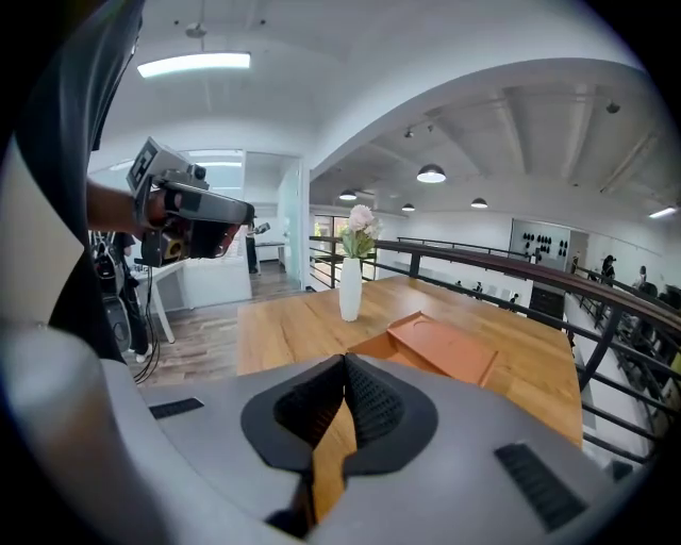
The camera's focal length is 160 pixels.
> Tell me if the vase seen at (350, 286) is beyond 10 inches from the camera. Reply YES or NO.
YES.
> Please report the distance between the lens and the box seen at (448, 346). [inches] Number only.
12.5
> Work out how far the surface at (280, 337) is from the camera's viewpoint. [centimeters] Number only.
48.3
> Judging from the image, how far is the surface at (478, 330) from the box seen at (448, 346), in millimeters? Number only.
322
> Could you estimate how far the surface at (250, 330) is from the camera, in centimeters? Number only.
50.9
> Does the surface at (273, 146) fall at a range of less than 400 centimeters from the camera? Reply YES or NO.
YES.
